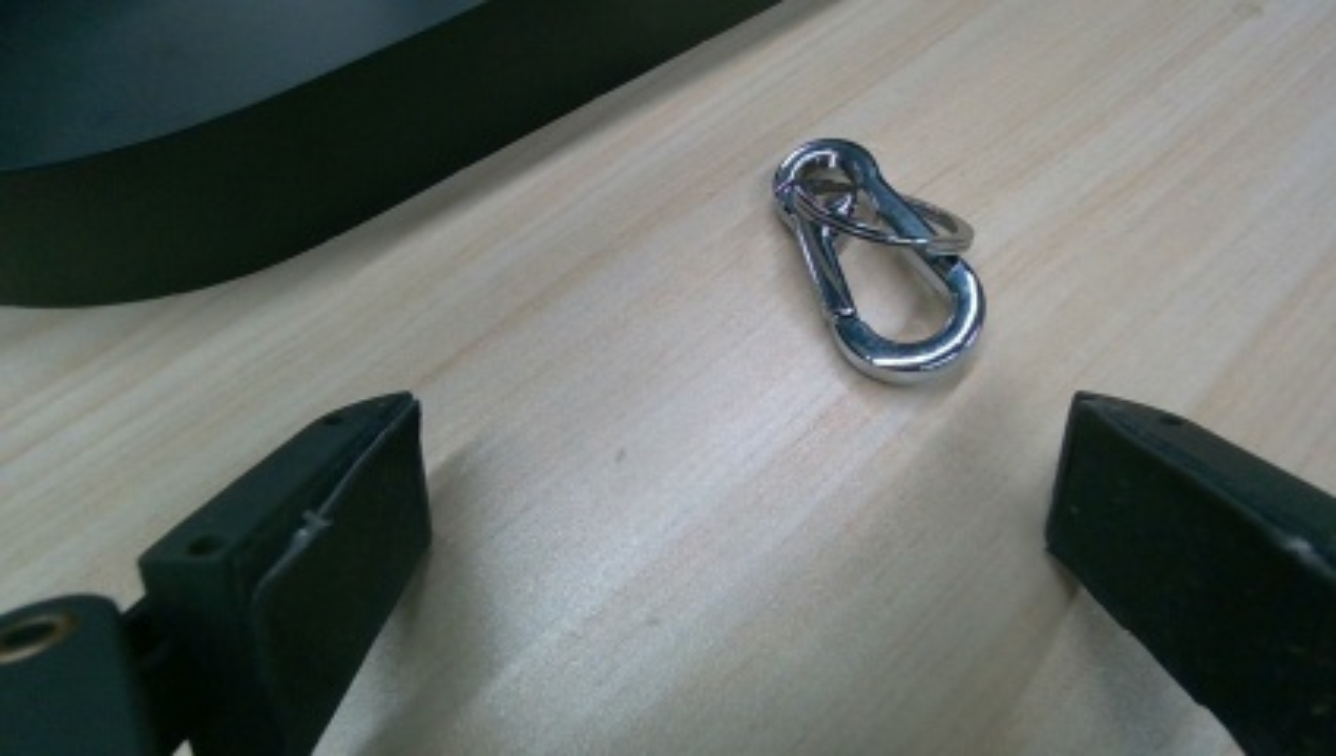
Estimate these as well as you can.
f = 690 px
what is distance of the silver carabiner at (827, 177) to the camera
Approximately 13 centimeters
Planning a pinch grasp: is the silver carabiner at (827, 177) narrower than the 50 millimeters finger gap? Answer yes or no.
Yes
